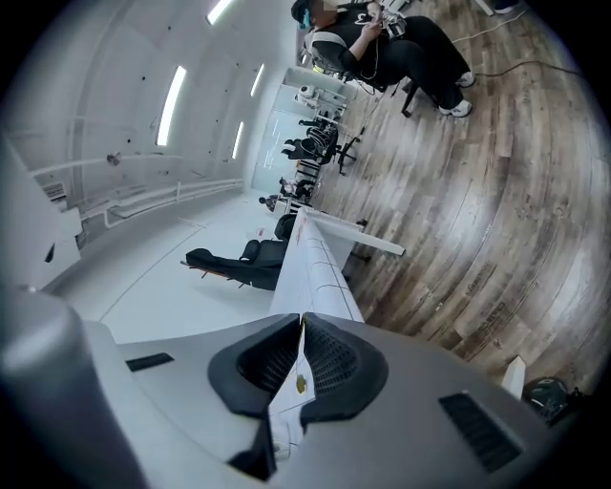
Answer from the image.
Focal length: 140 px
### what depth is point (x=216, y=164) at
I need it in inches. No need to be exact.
160in

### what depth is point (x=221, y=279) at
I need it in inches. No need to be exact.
55in

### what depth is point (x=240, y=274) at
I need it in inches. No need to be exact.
47in

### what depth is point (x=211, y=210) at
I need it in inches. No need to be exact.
115in

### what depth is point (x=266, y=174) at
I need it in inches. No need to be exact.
186in

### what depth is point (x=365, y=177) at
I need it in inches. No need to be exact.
61in

